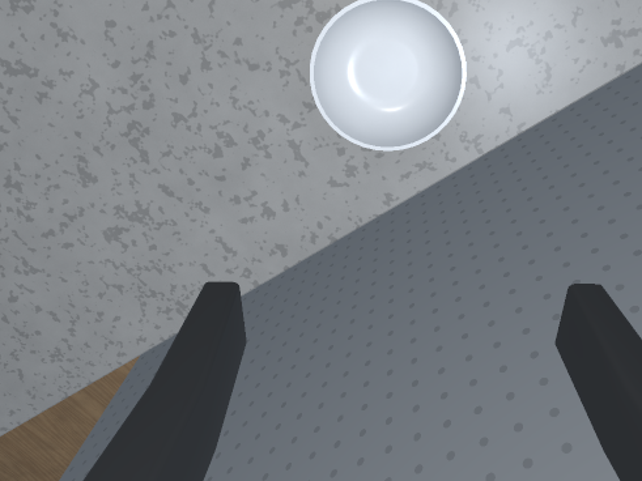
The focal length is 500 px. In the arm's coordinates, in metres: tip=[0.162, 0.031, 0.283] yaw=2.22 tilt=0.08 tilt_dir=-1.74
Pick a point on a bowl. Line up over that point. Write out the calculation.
Bowl: pixel (387, 72)
Where the gripper would land: (399, 76)
Offset right in the image ≈ -0.009 m
Offset up in the image ≈ 0.003 m
Image right, in the arm's axes = (cos(yaw), sin(yaw)) = (cos(2.22), sin(2.22)) = (-0.605, 0.797)
Image up, in the arm's axes = (-sin(yaw), cos(yaw)) = (-0.797, -0.605)
Move = offset right × image right + offset up × image up = -0.009 × (-0.605, 0.797) + 0.003 × (-0.797, -0.605) = (0.003, -0.009) m
Goal = tip + move = (0.162, 0.031) + (0.003, -0.009) = (0.165, 0.022) m
Length of the move = √(0.003² + (-0.009)²) = 0.009 m
Lined up before the move (within 0.02 m)? 0.009 < 0.02, so yes
